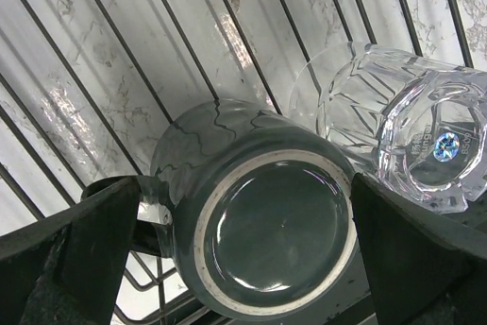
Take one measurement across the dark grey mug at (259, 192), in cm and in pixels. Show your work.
Real size ≈ 7.2 cm
Edge pixels: (197, 296), (299, 126)
Apparent size = √((299 - 197)² + (296 - 126)²) = 198 px
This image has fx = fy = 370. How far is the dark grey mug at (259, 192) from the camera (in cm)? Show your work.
Distance from the camera = focal length × real size / apparent size = 370 × 7.2 / 198 = 13.5 cm
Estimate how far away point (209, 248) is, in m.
0.131
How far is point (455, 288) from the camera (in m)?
0.074
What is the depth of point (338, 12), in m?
0.245
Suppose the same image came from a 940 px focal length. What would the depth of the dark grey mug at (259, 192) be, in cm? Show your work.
Distance from the camera = focal length × real size / apparent size = 940 × 7.2 / 198 = 34.2 cm
